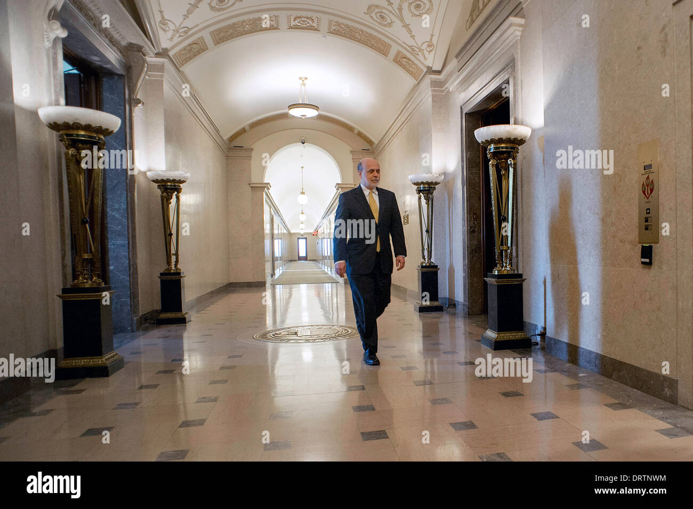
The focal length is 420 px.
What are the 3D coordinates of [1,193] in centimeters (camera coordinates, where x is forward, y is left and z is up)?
(325, 266, 47)

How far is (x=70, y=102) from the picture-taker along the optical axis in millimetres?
6039

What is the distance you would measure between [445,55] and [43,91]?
631 cm

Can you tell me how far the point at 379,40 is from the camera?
27.5 ft

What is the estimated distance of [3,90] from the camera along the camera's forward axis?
10.8ft

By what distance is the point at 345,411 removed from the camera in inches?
110

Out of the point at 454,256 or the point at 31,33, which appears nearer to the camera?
the point at 31,33

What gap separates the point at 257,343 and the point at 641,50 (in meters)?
4.54

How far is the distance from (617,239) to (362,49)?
23.8 ft

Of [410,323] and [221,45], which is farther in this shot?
[221,45]

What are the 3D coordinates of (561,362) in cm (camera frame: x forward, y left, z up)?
(396, -202, -101)

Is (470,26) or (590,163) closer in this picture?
(590,163)

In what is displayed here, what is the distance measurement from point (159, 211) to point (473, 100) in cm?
544

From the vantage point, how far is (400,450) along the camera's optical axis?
7.31 feet

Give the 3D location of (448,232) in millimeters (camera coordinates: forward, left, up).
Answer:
(7891, -1901, 414)

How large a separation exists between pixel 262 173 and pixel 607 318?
40.6ft

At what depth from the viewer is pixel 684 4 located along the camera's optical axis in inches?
103

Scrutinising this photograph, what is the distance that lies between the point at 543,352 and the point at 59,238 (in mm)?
5080

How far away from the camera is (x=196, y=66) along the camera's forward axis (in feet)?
28.0

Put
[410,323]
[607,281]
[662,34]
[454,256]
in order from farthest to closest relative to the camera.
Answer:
1. [454,256]
2. [410,323]
3. [607,281]
4. [662,34]

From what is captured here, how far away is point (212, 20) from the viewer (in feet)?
24.9

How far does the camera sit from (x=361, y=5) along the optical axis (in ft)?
24.9

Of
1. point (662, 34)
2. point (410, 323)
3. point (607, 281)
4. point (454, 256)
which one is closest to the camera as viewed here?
point (662, 34)
